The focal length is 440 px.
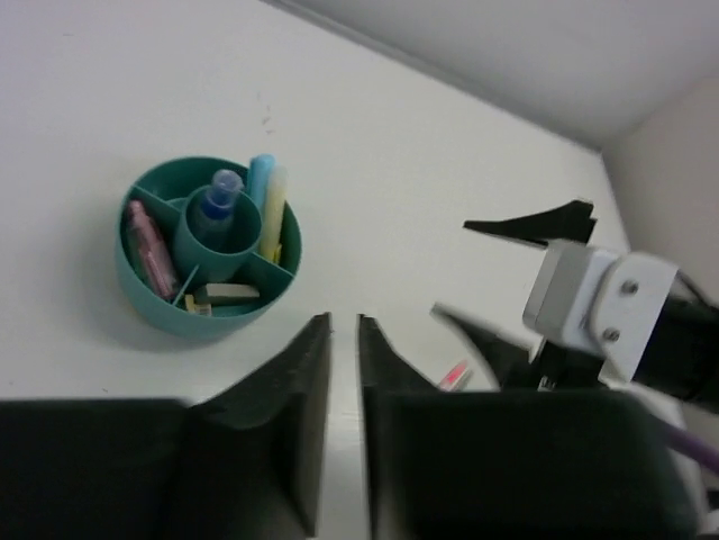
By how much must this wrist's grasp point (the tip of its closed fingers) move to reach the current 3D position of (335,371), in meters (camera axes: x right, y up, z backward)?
(-0.023, -0.088, -0.316)

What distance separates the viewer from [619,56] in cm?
81.8

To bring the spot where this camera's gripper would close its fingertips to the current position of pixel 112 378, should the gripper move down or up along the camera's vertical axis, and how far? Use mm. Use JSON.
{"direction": "down", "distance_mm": 72}

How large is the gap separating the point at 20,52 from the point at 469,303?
1.873 ft

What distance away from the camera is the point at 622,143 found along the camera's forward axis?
101.6cm

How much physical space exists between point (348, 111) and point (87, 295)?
41.1 centimetres

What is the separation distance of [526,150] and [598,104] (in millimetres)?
254

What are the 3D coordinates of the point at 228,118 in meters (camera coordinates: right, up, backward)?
(-0.161, 0.181, -0.522)

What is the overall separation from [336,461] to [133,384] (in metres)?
0.201

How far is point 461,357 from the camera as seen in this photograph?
1.814ft

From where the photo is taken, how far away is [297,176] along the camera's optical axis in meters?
0.540

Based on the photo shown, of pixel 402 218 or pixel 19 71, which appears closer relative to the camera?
pixel 19 71

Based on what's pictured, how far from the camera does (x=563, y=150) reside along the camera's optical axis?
0.890 m

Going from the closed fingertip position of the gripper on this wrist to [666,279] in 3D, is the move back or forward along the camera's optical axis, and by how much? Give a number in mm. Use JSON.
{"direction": "forward", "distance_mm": 22}

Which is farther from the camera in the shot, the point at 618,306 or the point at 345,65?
the point at 345,65

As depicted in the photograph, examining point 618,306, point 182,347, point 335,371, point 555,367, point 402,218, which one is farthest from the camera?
point 402,218

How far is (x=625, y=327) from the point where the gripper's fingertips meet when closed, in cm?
11.4

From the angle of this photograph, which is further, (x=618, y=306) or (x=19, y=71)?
(x=19, y=71)

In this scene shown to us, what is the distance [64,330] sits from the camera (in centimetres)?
36.5

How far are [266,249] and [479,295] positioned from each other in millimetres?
328

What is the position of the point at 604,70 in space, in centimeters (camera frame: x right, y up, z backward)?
(46.8, 38.8, -84.4)

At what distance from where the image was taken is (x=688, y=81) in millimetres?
876

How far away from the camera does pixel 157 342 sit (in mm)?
395

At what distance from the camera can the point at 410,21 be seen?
2.423 feet

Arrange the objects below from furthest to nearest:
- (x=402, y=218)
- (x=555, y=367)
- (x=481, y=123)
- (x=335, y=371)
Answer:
(x=481, y=123), (x=402, y=218), (x=335, y=371), (x=555, y=367)

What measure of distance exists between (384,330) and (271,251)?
178mm

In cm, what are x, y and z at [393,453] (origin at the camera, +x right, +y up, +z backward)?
(0.3, -1.7, -4.0)
